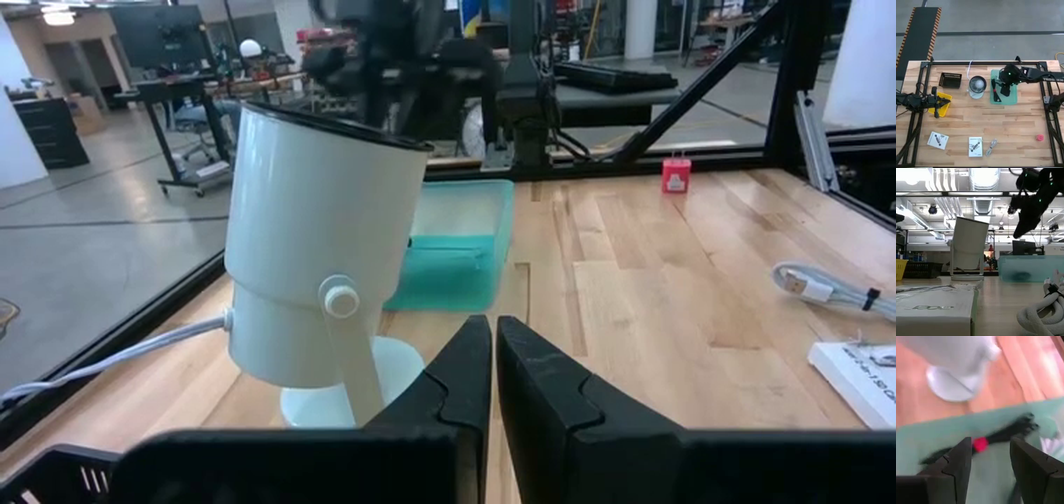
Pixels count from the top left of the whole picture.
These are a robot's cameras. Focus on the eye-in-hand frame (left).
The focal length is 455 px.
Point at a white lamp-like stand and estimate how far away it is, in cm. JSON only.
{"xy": [321, 252], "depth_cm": 23.1}
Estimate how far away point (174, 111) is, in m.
3.468
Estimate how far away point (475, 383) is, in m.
0.071
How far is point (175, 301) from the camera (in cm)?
46.8
